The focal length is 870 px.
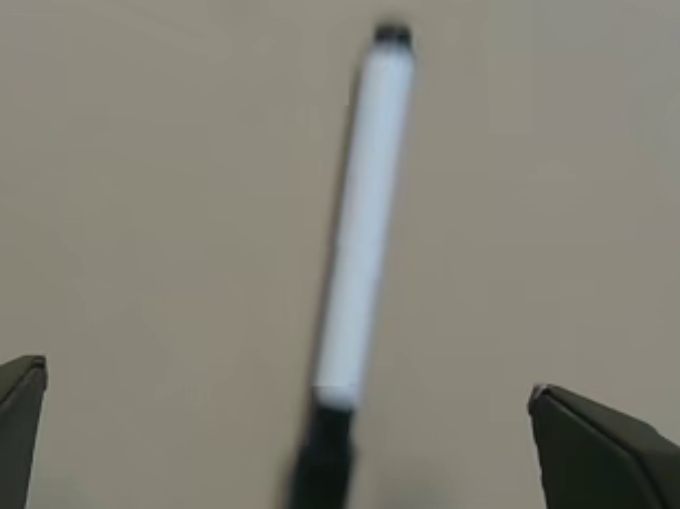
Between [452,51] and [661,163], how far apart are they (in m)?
0.04

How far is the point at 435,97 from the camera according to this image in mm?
182

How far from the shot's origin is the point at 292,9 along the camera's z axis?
185 millimetres

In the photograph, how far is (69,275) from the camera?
0.633ft

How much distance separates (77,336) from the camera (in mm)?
193

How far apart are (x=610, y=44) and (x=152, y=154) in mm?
94

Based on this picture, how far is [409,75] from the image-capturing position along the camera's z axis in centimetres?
18.2

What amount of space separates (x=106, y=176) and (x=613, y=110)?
105 mm

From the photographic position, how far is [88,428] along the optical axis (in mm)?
193

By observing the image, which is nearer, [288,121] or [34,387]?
[34,387]

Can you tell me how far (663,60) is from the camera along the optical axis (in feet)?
0.58

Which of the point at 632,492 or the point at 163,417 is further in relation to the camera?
the point at 163,417

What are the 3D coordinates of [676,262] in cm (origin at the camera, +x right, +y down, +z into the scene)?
(6.3, 0.2, 17.6)

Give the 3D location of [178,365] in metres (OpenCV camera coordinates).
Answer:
(-0.036, 0.025, 0.190)

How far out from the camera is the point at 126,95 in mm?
191

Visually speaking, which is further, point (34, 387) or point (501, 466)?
point (501, 466)

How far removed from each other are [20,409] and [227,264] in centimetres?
8.6

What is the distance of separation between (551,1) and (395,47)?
1.18 inches

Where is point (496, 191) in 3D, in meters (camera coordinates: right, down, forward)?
(0.030, -0.012, 0.180)

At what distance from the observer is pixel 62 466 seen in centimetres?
19.4

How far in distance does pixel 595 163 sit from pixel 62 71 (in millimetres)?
114
